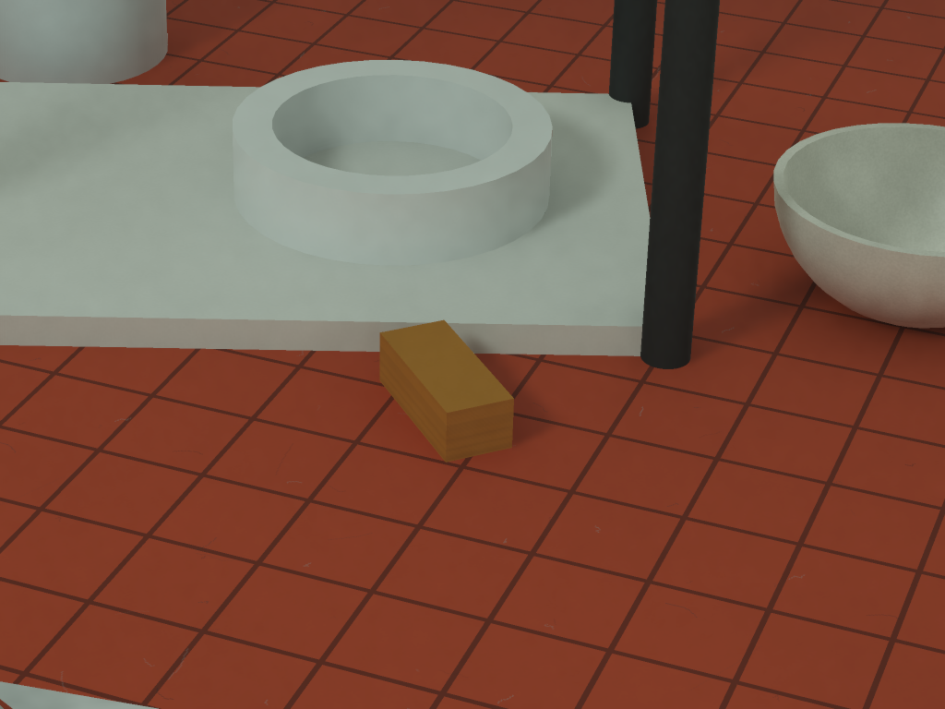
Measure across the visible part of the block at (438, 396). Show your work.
Actual size ≈ 2.5 cm
Endpoints: (411, 418), (480, 362)
Size in the image = √((480 − 411)² + (418 − 362)²) = 89 px
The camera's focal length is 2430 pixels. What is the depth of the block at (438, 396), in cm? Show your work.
Depth = focal length × actual size ÷ size in the image = 2430 × 2.5 ÷ 89 = 68.3 cm
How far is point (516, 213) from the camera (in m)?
0.75
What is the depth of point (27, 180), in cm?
77.8
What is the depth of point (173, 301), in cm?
71.2
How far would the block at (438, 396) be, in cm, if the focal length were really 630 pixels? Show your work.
Depth = focal length × actual size ÷ size in the image = 630 × 2.5 ÷ 89 = 17.7 cm
